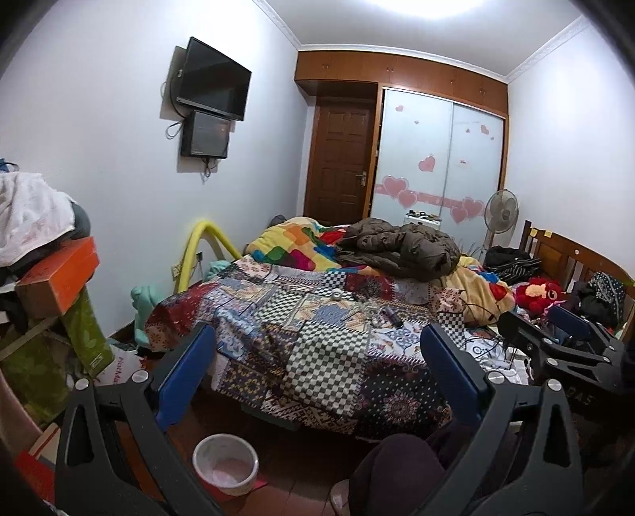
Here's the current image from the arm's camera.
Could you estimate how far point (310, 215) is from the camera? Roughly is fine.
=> 3.4 meters.
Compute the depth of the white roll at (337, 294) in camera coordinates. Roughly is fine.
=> 0.9 meters.
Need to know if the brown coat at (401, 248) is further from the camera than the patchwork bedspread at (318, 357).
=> Yes.
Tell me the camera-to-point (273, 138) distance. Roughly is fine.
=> 2.3 meters.
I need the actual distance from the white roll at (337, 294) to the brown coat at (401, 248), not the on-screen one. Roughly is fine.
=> 0.3 meters.
